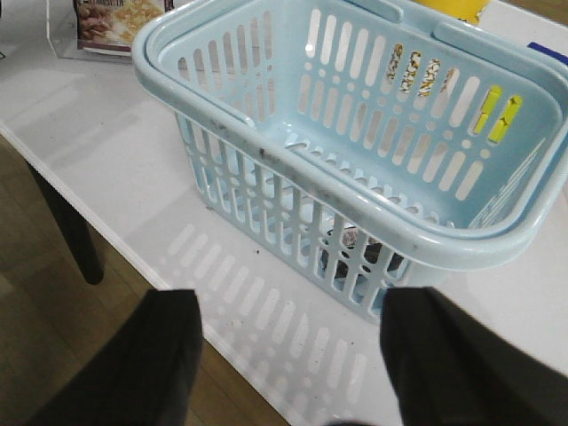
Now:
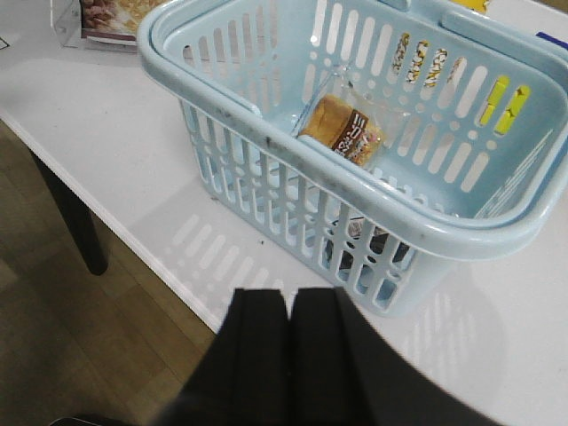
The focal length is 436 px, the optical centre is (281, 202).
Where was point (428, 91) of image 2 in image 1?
[422, 101]
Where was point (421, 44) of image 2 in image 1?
[414, 55]
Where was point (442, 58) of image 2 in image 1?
[435, 68]
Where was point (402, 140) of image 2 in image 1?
[397, 149]
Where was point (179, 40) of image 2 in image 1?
[174, 52]
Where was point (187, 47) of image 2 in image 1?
[182, 59]
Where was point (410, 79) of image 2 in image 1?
[404, 88]
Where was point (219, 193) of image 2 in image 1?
[215, 203]
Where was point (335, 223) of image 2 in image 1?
[329, 232]
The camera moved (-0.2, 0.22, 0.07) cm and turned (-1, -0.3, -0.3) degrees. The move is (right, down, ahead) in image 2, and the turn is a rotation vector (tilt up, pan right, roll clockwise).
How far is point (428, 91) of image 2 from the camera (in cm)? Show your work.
Match in image 1: (422, 101)
Lens distortion: small
With the camera's turn undone = (422, 101) rotated by (1, 0.3, 0.3) degrees = (426, 94)
Shift in y = 94 - 91 = 3 px, too small to triangulate
Depth ≈ 42.3 cm
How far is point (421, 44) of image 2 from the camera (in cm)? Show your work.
Match in image 1: (414, 55)
Lens distortion: small
With the camera's turn undone = (414, 55) rotated by (1, 0.3, 0.3) degrees = (418, 47)
Shift in x = 418 - 421 = -3 px, too small to triangulate
Depth ≈ 40.4 cm
